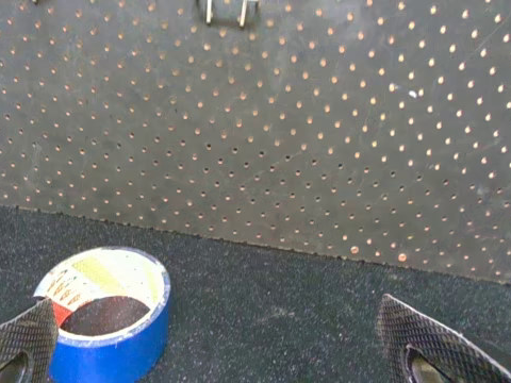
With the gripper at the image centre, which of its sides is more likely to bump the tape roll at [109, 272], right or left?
left

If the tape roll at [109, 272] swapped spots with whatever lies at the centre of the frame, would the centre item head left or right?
left

